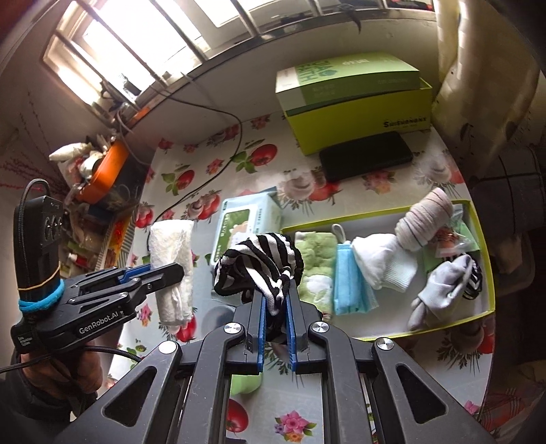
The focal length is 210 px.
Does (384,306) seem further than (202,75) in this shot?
No

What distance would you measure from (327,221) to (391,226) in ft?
0.293

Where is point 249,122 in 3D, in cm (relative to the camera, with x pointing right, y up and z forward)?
(-6.2, 30.0, 51.5)

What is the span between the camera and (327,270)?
0.248m

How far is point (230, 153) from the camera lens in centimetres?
50.1

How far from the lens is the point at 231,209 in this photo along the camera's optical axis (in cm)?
31.7

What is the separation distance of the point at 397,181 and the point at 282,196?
199mm

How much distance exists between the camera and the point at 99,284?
0.147m

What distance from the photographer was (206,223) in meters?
0.423

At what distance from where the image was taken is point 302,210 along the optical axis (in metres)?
0.336

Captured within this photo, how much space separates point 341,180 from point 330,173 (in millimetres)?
22

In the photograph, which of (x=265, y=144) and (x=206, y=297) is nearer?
(x=206, y=297)

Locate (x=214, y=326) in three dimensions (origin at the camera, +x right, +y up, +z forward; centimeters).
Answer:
(-7.6, -12.4, 24.8)

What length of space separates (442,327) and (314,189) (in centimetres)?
28.1

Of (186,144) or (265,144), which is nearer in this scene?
(265,144)

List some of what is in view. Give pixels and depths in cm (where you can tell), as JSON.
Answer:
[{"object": "black-and-white striped sock", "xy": [259, 263], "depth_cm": 12.0}, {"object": "blue face mask", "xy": [351, 283], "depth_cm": 22.0}, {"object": "green tray", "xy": [487, 272]}, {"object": "rolled pink sock", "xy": [426, 219], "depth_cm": 18.8}, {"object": "green cloth", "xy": [317, 270], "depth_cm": 25.0}]

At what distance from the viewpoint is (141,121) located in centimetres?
49.6

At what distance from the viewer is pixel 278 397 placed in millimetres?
224
